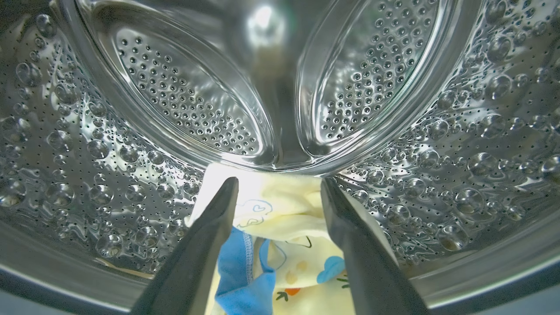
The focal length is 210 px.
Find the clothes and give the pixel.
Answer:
(284, 219)

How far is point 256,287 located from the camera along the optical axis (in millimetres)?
129

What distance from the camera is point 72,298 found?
13.0cm

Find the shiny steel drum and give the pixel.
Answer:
[175, 87]

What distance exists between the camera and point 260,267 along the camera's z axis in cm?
14.6

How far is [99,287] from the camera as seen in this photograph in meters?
0.142
